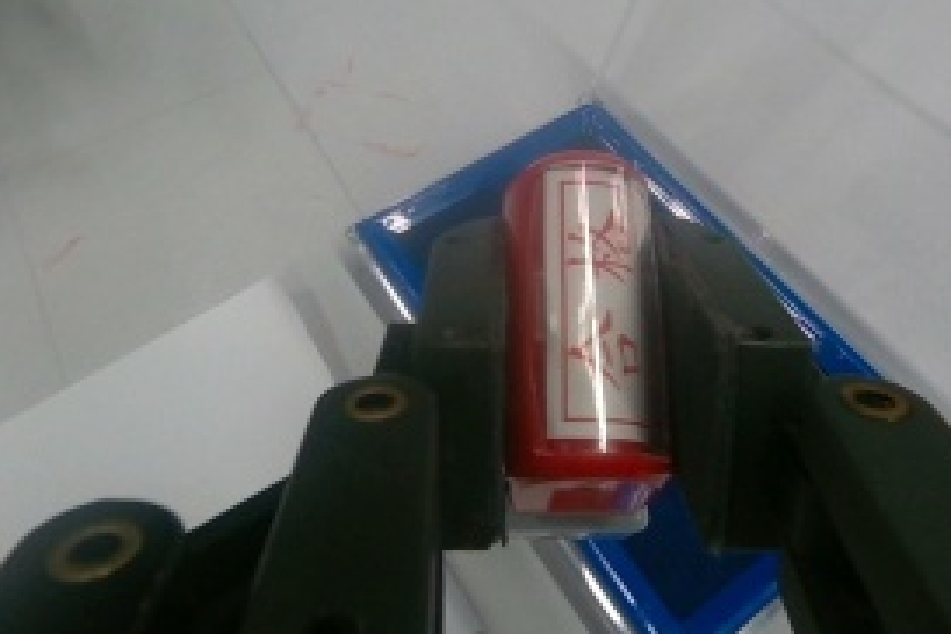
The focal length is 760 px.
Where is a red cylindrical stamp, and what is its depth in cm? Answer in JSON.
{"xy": [586, 419], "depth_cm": 8.5}
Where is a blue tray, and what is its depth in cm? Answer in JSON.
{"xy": [687, 597], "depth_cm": 15.3}
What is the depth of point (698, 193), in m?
0.231
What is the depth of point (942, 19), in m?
0.270
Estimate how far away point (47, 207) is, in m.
0.234
